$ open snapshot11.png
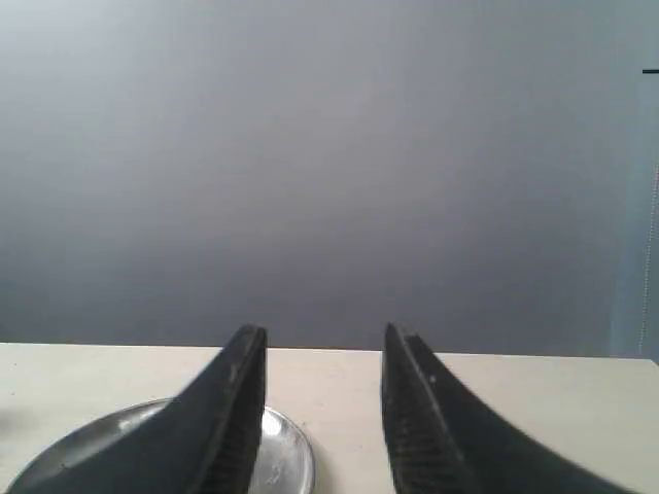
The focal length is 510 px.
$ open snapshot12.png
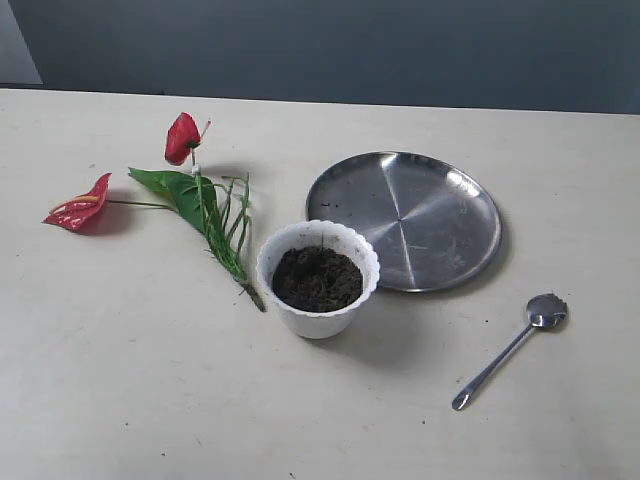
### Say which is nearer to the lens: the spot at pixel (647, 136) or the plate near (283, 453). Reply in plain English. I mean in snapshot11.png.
Closer: the plate near (283, 453)

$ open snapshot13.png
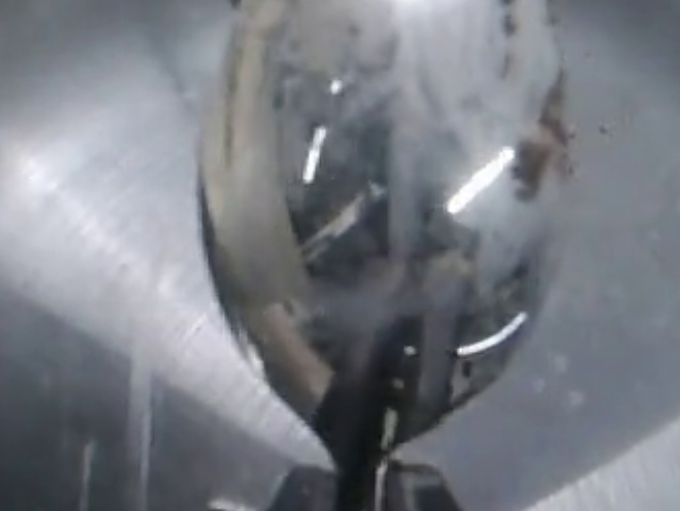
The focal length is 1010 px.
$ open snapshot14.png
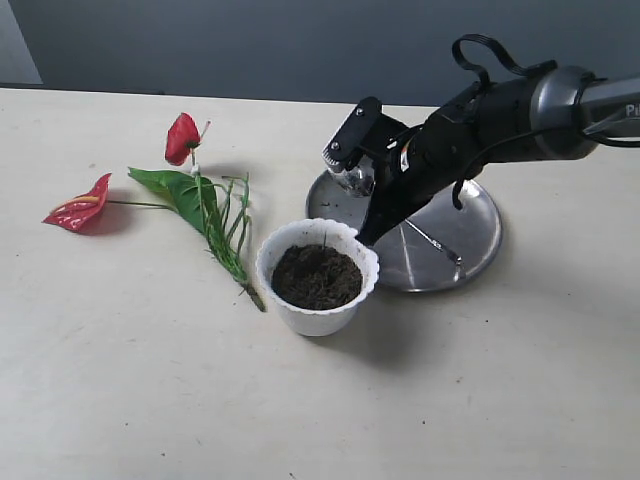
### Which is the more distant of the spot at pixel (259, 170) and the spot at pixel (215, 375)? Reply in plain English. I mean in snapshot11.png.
The spot at pixel (259, 170) is further.

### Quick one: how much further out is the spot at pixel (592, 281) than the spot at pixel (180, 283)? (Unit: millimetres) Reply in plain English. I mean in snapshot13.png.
Depth difference is 28 millimetres.

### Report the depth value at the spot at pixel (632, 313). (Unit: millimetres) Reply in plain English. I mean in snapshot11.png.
The camera is 861 millimetres from the spot at pixel (632, 313).

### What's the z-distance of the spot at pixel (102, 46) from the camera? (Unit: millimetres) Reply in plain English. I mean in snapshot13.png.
It's 166 millimetres away.

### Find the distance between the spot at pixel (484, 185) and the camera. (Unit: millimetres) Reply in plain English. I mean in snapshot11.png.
Roughly 838 millimetres.

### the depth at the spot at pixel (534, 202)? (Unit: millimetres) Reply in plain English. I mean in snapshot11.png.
The spot at pixel (534, 202) sits about 837 millimetres away.

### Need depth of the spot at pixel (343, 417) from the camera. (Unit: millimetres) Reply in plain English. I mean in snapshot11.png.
Depth: 549 millimetres.

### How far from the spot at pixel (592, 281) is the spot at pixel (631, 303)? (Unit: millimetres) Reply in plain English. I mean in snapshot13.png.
That's roughly 10 millimetres.

